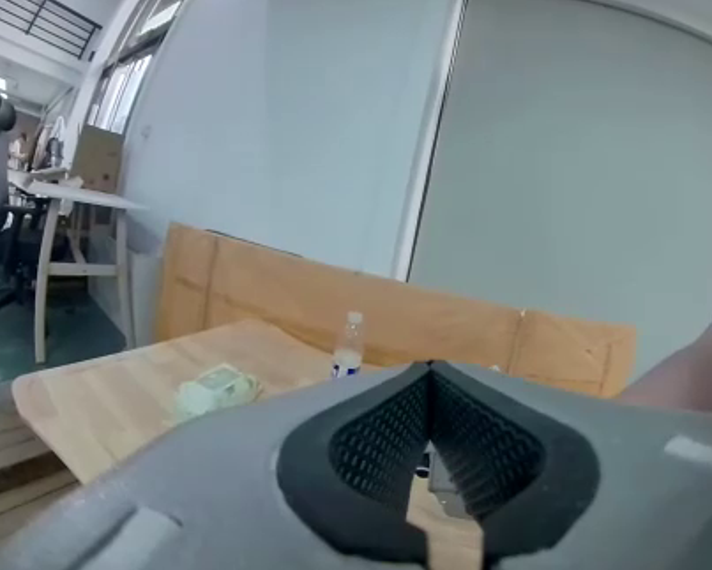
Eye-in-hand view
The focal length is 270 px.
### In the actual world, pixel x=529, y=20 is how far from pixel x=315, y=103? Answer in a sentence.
It comes to 43.4 inches.

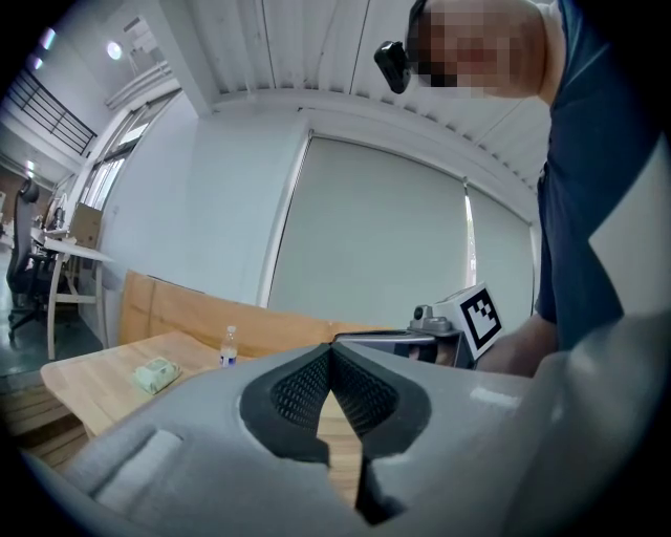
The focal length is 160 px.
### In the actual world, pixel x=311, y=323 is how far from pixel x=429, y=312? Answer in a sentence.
It comes to 29.5 inches.

